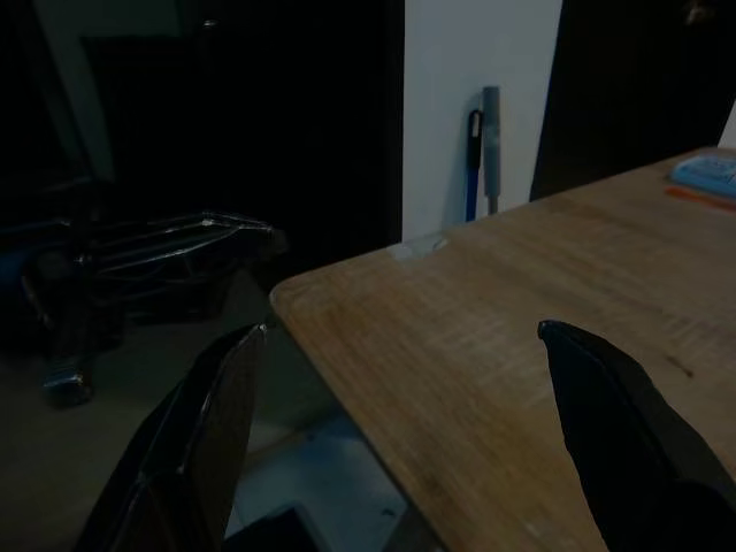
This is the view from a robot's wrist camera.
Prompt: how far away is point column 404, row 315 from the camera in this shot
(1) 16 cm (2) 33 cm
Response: (2)

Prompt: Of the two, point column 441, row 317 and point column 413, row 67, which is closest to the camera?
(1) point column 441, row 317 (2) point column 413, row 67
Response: (1)

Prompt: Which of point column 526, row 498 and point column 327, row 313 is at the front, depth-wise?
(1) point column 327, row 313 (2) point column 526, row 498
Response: (2)

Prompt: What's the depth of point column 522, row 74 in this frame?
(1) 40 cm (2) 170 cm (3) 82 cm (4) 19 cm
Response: (3)

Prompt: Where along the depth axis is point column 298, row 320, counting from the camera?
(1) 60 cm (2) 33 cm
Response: (2)

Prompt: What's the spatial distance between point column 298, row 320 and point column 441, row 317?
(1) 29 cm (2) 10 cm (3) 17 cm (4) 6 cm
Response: (2)

